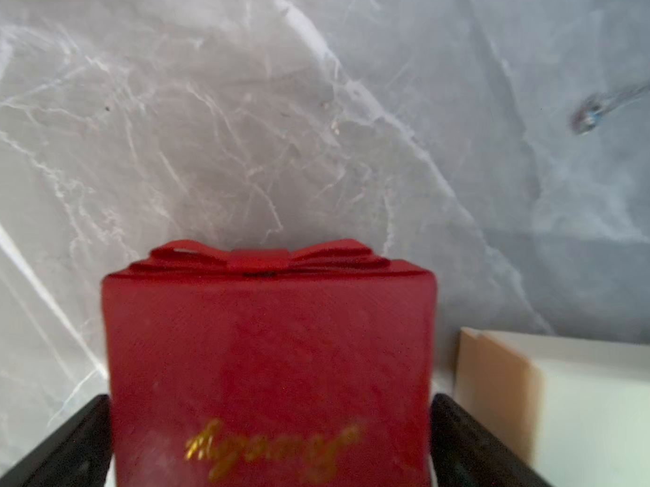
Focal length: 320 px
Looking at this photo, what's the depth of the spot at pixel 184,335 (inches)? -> 2.9in.
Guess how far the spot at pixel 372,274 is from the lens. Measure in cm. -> 8.3cm.
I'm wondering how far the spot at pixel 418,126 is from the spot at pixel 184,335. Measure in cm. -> 9.8cm.
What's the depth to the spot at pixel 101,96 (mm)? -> 97mm.
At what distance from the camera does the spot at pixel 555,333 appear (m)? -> 0.131m.
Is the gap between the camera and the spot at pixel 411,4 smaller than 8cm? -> No.
